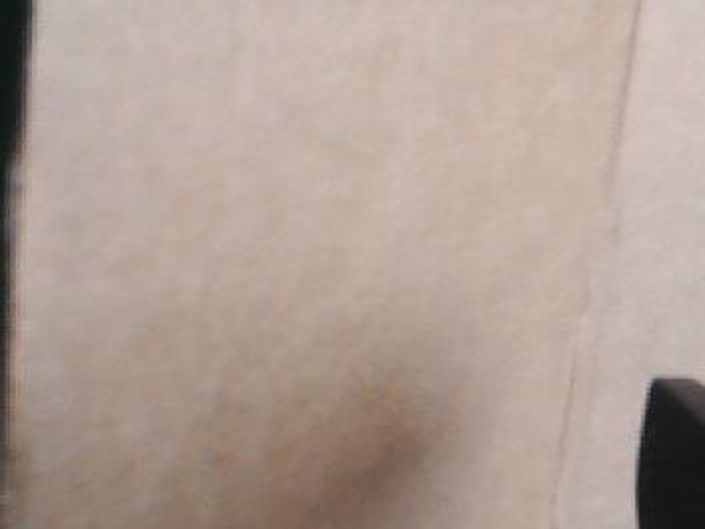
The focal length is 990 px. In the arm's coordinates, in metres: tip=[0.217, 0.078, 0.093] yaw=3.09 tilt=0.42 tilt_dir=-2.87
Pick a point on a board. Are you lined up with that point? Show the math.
Board: at (283, 173)
Spot straight below the gripper: (298, 434)
Gap right in the image ≈ 0.000 m
Gap up in the image ≈ 0.034 m
Image right, in the arm's axes = (cos(yaw), sin(yaw)) = (cos(3.09), sin(3.09)) = (-0.999, 0.052)
Image up, in the arm's axes = (-sin(yaw), cos(yaw)) = (-0.052, -0.999)
Move = gap right × image right + gap up × image up = 0.000 × (-0.999, 0.052) + 0.034 × (-0.052, -0.999) = (-0.002, -0.034) m
Target = tip + move = (0.217, 0.078) + (-0.002, -0.034) = (0.215, 0.044) m
Distance to move = √((-0.002)² + (-0.034)²) = 0.034 m
Lined up (within 0.02 m)? 0.034 ≥ 0.02, so no
